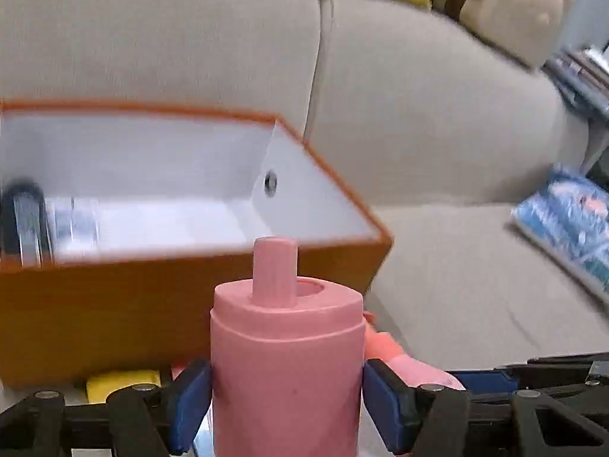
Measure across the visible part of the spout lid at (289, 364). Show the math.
True span ≈ 4.5 cm
Opposite edges: (211, 364), (362, 364)
Apparent span = 362 - 211 = 151 px
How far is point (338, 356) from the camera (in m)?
0.12
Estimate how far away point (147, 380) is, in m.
0.29
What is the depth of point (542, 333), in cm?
55.3
